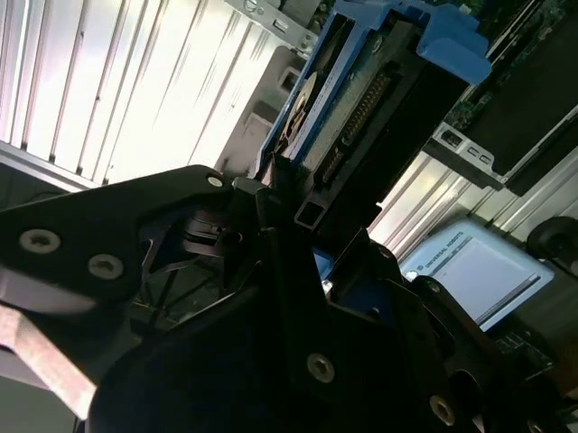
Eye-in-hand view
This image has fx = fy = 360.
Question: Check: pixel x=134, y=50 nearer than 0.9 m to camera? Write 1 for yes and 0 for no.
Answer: 1

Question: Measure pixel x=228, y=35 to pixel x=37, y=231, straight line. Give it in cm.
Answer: 43.2 cm

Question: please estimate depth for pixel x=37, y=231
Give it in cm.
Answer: 6.8 cm

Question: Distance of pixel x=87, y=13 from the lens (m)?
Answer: 0.427 m

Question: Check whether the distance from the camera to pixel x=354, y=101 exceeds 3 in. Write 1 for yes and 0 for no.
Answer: 1

